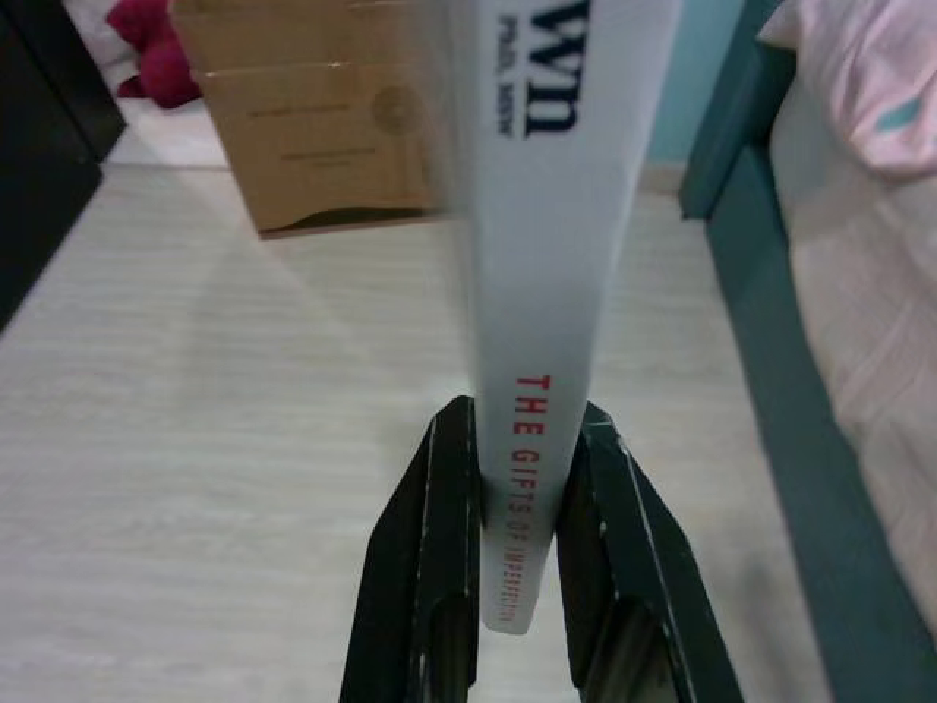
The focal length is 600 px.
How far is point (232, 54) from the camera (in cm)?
84.1
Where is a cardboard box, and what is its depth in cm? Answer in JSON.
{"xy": [316, 125], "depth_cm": 94.5}
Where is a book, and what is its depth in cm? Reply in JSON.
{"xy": [549, 293], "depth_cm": 5.8}
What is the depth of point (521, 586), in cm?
11.1
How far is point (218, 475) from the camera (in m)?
0.810
